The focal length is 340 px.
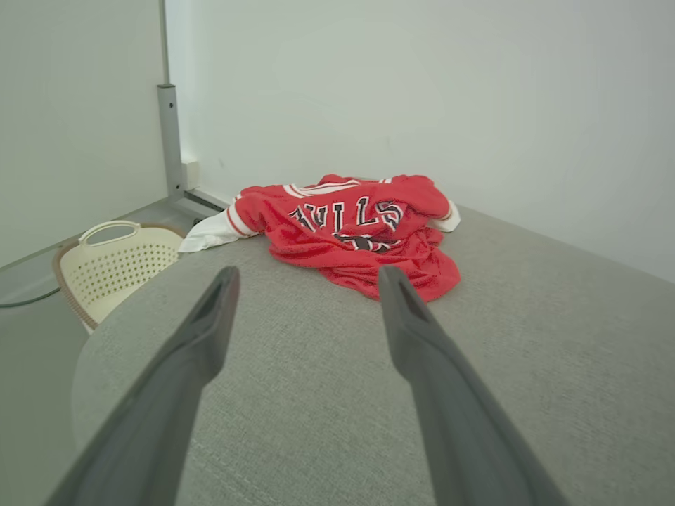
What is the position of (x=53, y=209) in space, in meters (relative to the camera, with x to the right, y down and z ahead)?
(-0.605, -0.095, 0.667)

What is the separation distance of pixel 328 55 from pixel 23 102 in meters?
0.584

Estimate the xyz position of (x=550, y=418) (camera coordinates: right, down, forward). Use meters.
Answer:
(0.148, 0.115, 0.240)

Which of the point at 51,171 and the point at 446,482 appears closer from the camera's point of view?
the point at 446,482

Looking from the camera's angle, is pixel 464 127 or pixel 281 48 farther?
pixel 281 48

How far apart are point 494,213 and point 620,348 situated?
0.423 m

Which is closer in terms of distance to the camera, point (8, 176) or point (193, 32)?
point (8, 176)

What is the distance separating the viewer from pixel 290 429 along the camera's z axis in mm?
219

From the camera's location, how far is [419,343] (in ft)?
0.259

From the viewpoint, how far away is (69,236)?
720 mm

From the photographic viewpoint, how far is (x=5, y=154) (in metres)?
0.551

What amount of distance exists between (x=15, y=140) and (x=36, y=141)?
1.50 inches

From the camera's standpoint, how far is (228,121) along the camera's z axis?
2.905 ft

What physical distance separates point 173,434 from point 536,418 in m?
0.259

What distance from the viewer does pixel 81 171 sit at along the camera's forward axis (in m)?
0.696

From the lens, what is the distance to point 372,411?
9.11 inches

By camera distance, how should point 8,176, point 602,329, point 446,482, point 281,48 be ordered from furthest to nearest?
point 281,48 → point 8,176 → point 602,329 → point 446,482

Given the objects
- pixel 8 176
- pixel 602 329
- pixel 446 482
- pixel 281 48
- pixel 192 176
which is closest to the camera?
pixel 446 482

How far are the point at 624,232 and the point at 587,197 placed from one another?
0.086 m

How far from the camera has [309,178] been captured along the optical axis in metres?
0.846

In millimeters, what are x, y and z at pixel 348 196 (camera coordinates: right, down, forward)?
(13, -66, 404)

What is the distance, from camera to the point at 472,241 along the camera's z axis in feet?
1.399

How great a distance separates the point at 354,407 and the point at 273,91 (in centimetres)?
76.3
